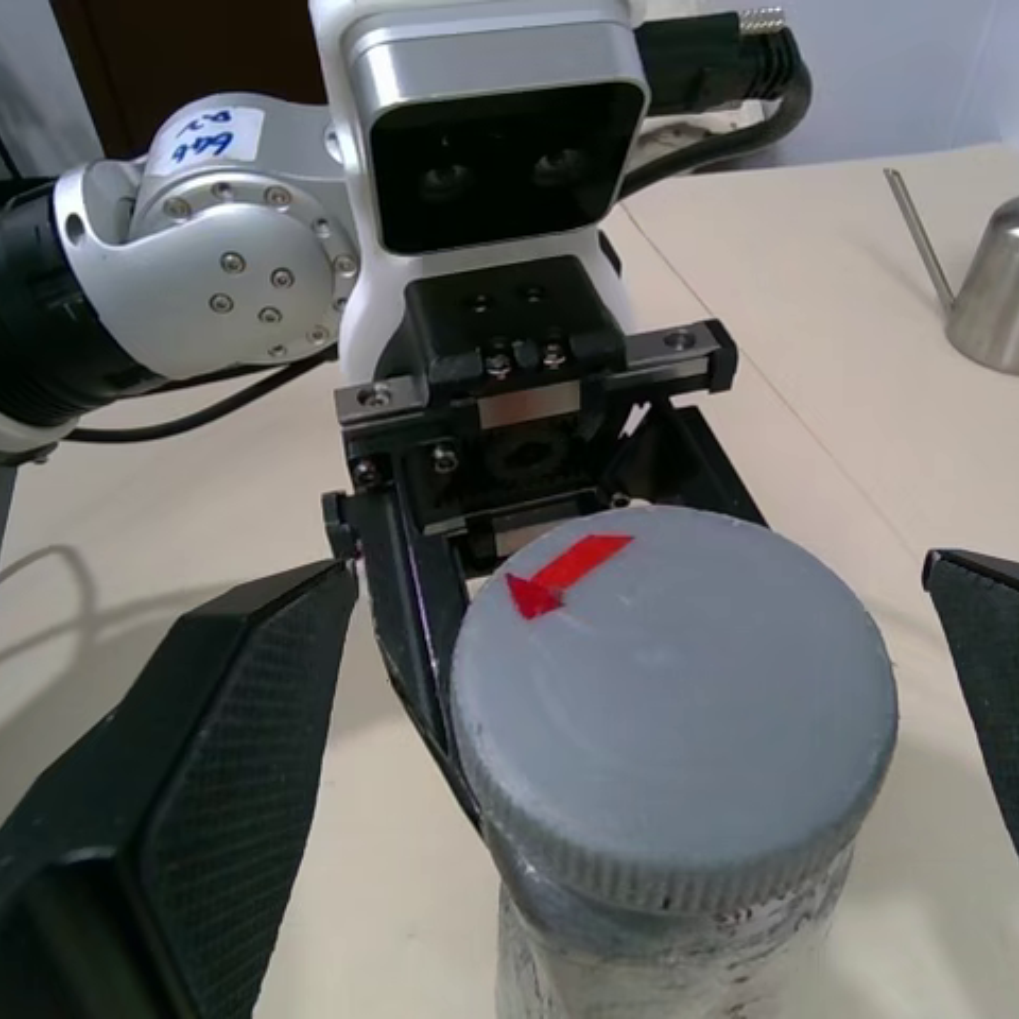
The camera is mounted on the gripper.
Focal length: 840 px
[INFO] the grey ribbed lid at x=674, y=710 est. width: 4.5cm
[INFO] the grey ribbed lid at x=674, y=710 depth from viewpoint: 8.4cm
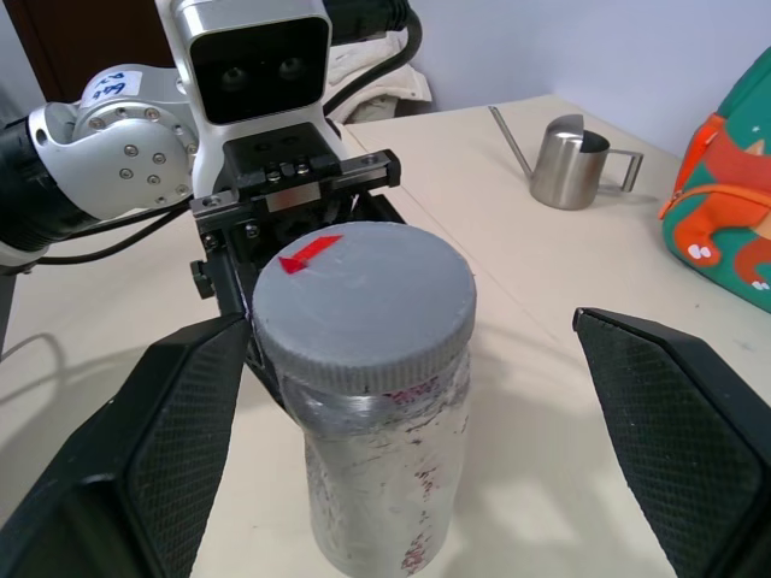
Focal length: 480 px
[INFO] the grey ribbed lid at x=368, y=301 depth from viewpoint: 9.7cm
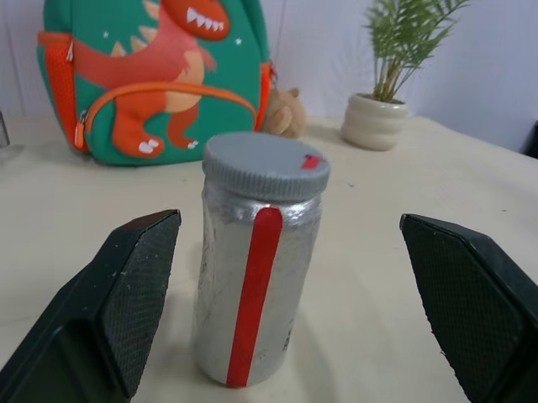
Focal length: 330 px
[INFO] the jar at x=256, y=286 depth from viewpoint: 12.5cm
